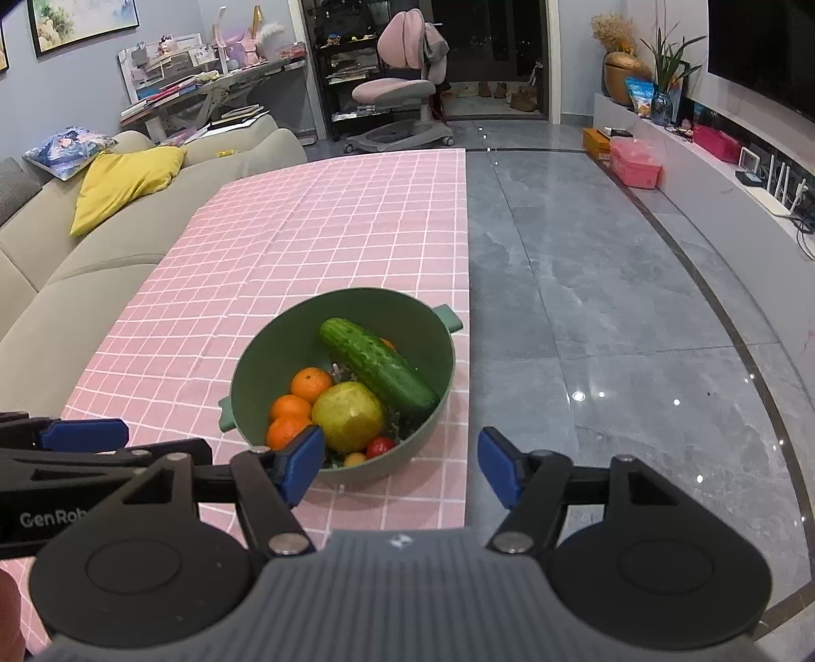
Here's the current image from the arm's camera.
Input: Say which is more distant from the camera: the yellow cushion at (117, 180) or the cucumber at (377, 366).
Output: the yellow cushion
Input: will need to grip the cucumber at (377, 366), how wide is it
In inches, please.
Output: approx. 1.4 inches
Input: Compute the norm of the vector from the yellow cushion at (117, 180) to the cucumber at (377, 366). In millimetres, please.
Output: approx. 1384 millimetres
